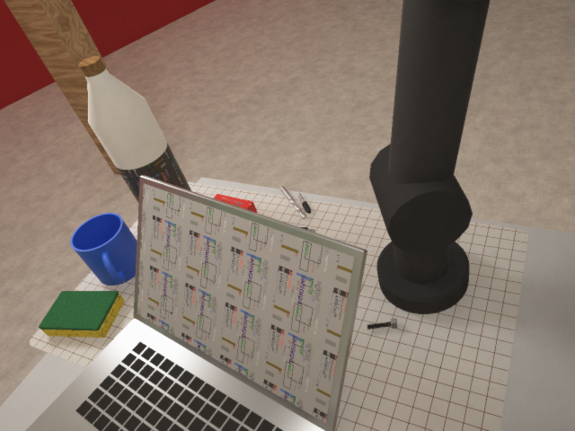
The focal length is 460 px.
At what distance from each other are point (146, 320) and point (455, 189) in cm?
46.7

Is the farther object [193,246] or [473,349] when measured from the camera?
[193,246]

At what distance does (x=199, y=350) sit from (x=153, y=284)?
0.379 ft

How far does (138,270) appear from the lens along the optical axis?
2.222ft

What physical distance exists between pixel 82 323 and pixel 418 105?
56.7cm

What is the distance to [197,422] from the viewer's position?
0.555m

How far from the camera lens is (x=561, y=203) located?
5.073 feet

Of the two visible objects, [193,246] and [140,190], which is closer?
[193,246]

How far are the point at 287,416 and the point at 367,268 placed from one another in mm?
238

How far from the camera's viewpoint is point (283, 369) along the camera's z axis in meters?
0.534

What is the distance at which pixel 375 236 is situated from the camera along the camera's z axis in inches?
28.14

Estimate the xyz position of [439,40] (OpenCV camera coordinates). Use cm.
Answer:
(12.7, -14.5, 37.7)

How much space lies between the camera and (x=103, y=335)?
69.8cm

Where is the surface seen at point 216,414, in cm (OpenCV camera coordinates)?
(-8.4, 23.6, 55.7)

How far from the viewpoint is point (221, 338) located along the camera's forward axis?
59.1 centimetres

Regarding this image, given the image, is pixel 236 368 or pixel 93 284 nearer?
pixel 236 368

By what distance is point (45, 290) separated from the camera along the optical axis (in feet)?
6.139
